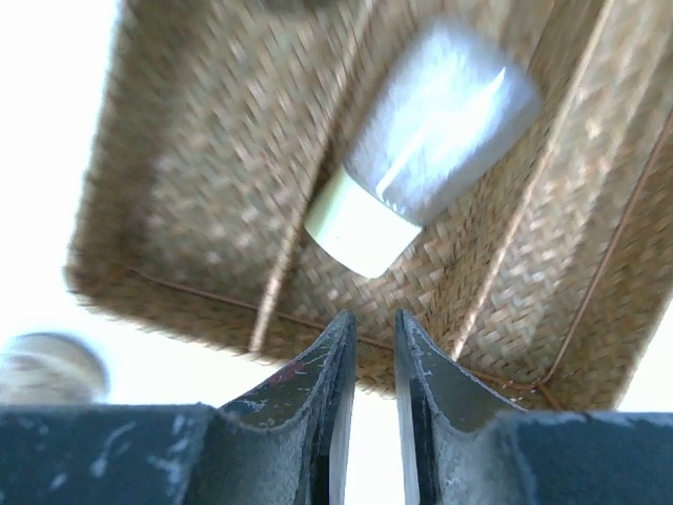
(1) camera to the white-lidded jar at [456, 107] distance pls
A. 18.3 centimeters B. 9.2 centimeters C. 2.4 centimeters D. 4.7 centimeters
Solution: A. 18.3 centimeters
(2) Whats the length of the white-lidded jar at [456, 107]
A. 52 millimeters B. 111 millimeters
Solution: B. 111 millimeters
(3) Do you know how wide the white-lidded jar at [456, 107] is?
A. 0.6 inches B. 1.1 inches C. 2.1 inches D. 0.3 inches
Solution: C. 2.1 inches
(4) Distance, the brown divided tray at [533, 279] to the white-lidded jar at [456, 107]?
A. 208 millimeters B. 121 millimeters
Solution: B. 121 millimeters
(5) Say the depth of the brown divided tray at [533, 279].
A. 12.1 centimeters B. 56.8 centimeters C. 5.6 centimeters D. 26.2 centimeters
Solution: D. 26.2 centimeters
